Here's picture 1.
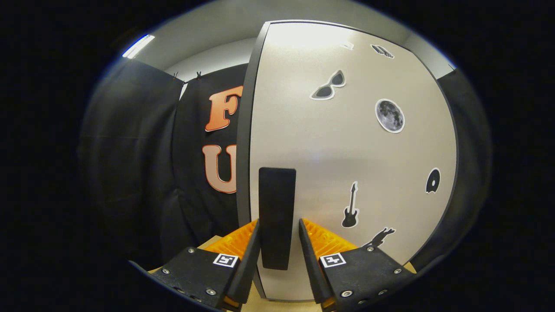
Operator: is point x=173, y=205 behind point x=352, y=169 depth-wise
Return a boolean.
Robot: true
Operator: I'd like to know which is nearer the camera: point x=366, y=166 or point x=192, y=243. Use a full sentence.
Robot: Of the two, point x=366, y=166 and point x=192, y=243, the one nearest the camera is point x=366, y=166.
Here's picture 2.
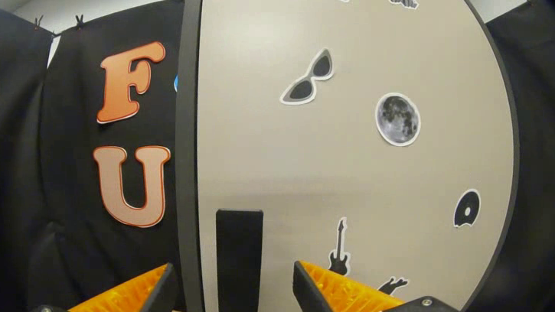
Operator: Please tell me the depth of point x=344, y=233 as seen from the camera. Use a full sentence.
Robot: Looking through the camera, point x=344, y=233 is about 6.9 inches away.
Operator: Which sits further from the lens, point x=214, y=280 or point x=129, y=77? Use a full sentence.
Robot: Comparing how far point x=129, y=77 and point x=214, y=280 are from the camera, the farther is point x=129, y=77.
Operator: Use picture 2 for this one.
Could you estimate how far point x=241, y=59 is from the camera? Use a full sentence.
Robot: Along the camera's viewing axis, point x=241, y=59 is 6.8 inches out.
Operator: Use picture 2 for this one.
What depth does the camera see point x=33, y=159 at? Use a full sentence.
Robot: Point x=33, y=159 sits 24.7 inches from the camera.
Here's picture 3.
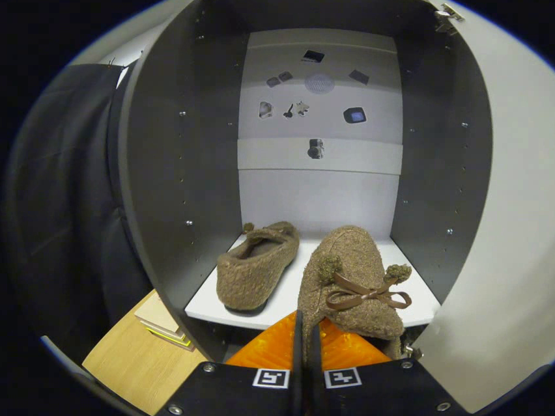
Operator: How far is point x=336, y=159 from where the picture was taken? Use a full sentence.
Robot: The distance from the camera to point x=336, y=159 is 15.4 inches.
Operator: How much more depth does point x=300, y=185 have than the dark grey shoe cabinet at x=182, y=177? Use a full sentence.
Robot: Depth-wise, point x=300, y=185 exceeds the dark grey shoe cabinet at x=182, y=177 by 7.2 inches.
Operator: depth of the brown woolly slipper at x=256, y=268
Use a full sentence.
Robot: The brown woolly slipper at x=256, y=268 has a depth from the camera of 7.7 inches.
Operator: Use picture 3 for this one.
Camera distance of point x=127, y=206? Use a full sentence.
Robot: The estimated depth of point x=127, y=206 from the camera is 6.0 inches.
